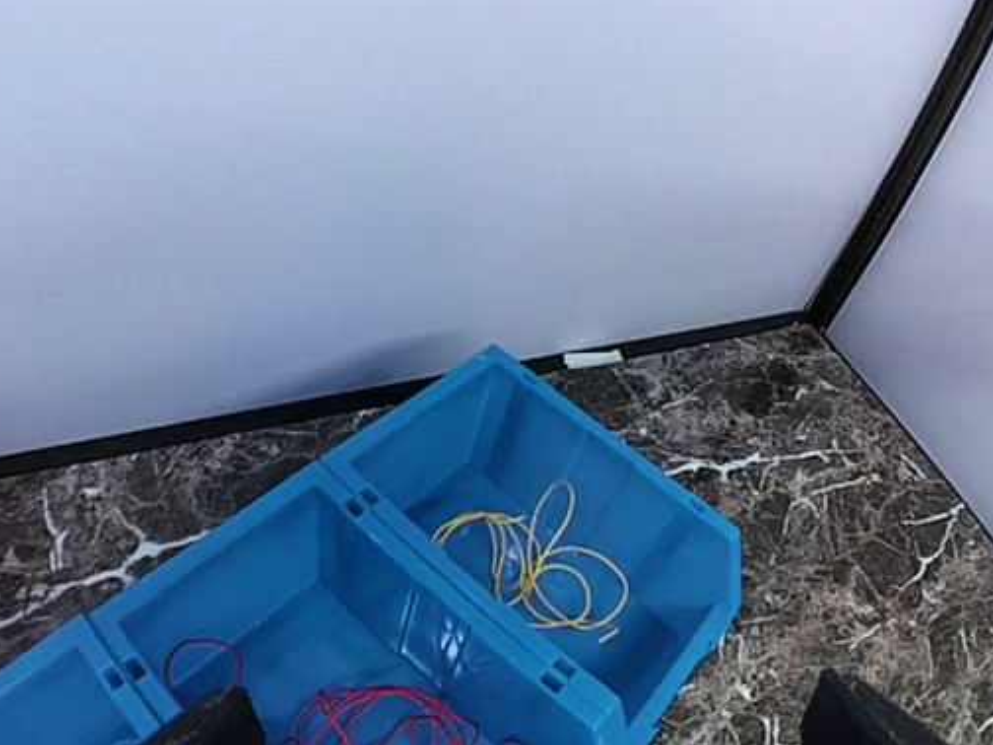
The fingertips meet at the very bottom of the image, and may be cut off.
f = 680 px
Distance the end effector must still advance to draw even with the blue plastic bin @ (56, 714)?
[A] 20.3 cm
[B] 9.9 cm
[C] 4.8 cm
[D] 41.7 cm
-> [B]
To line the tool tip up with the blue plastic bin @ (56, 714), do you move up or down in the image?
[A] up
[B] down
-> [B]
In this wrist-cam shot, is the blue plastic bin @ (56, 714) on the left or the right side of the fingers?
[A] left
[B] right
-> [A]
